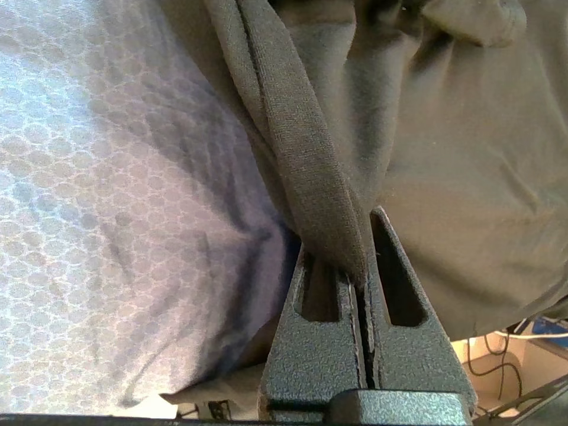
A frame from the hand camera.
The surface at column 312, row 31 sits 16.4 centimetres from the camera.
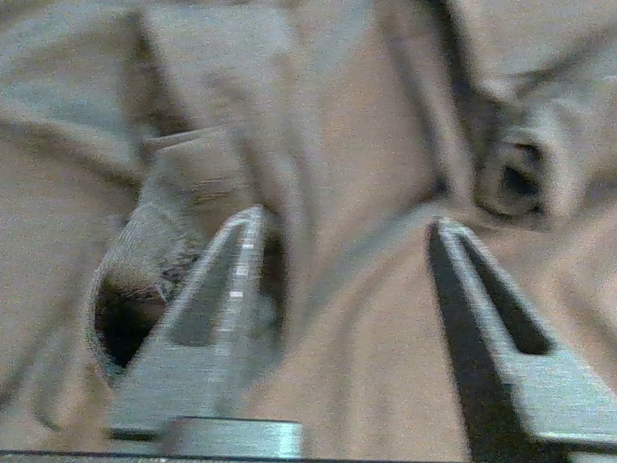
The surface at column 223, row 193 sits 16.5 centimetres from the camera.
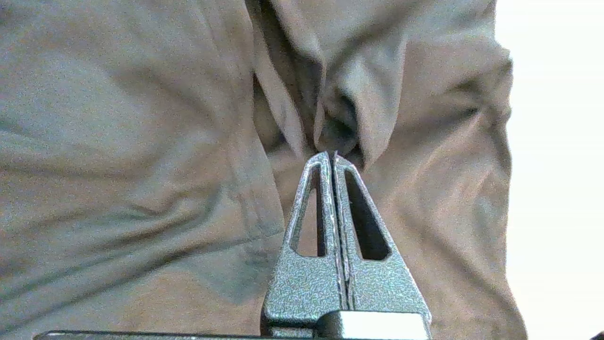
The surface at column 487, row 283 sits 24.8 centimetres from the camera.
